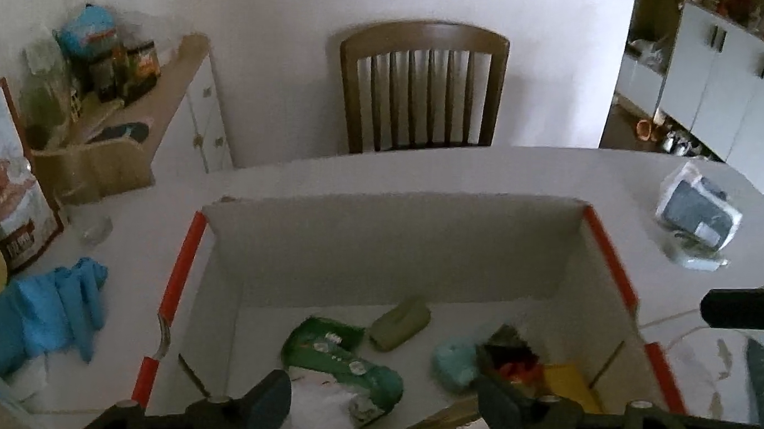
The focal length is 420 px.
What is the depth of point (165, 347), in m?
0.199
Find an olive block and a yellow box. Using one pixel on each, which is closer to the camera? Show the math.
Olive block: pixel (401, 322), depth: about 31.2 cm
Yellow box: pixel (571, 380), depth: about 25.1 cm
Comparison: 25.1 < 31.2
Closer: yellow box
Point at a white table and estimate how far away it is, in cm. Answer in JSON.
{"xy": [501, 175], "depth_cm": 47.2}
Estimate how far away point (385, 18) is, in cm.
92.1
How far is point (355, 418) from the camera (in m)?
0.246
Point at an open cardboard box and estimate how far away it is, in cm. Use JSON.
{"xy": [390, 247], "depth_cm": 29.6}
